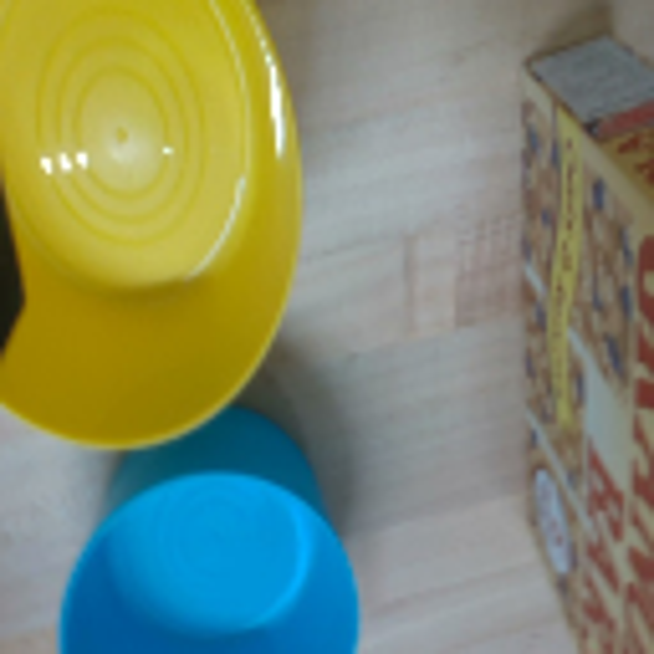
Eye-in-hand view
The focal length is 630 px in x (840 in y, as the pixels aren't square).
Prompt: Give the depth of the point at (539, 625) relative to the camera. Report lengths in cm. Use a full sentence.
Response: The estimated depth of the point at (539, 625) from the camera is 34.9 cm.

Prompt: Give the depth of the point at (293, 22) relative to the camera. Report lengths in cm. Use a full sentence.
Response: The estimated depth of the point at (293, 22) from the camera is 21.8 cm.

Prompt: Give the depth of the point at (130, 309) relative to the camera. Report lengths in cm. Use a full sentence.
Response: The estimated depth of the point at (130, 309) from the camera is 23.2 cm.

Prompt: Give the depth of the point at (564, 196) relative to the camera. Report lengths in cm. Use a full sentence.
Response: The estimated depth of the point at (564, 196) from the camera is 21.7 cm.

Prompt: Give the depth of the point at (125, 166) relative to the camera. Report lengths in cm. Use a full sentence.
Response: The estimated depth of the point at (125, 166) from the camera is 22.5 cm.

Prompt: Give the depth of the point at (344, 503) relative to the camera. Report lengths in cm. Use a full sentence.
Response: The estimated depth of the point at (344, 503) from the camera is 29.9 cm.

